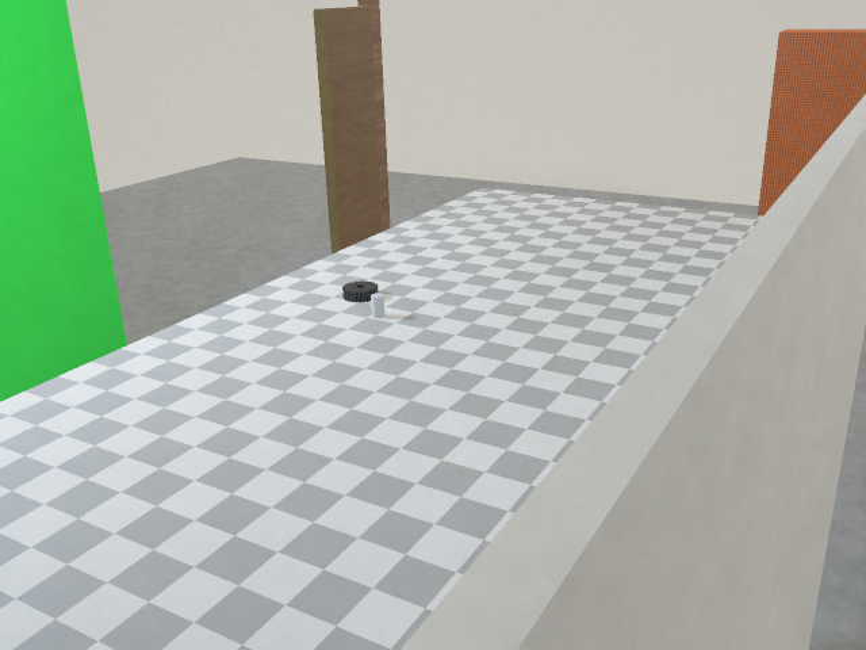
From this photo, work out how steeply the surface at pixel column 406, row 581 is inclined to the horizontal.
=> 0 deg
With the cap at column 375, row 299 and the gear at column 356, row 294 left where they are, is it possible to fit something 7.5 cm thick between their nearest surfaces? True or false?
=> false
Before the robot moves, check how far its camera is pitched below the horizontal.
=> 22 deg
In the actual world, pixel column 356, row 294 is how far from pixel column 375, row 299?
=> 7.0 cm
